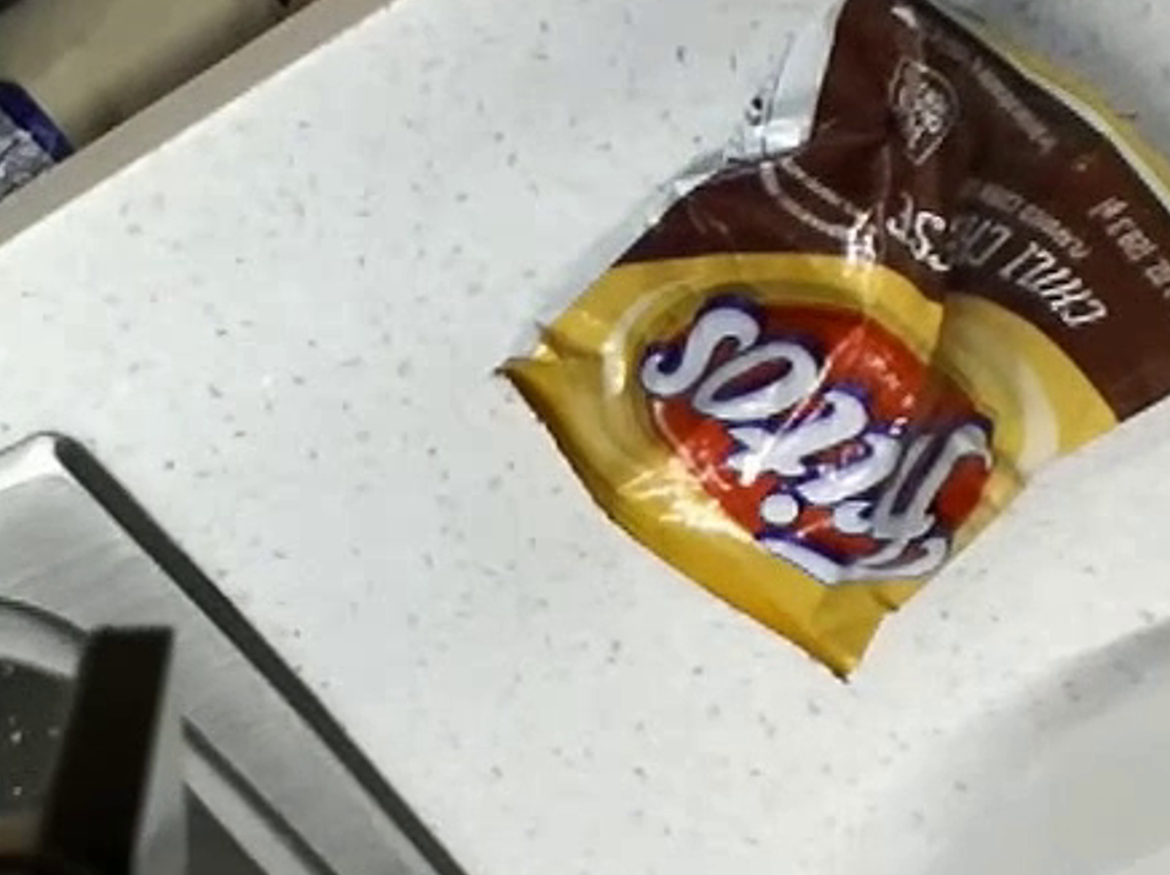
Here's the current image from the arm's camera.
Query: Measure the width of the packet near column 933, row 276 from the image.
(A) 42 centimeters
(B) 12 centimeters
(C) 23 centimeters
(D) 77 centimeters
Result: B
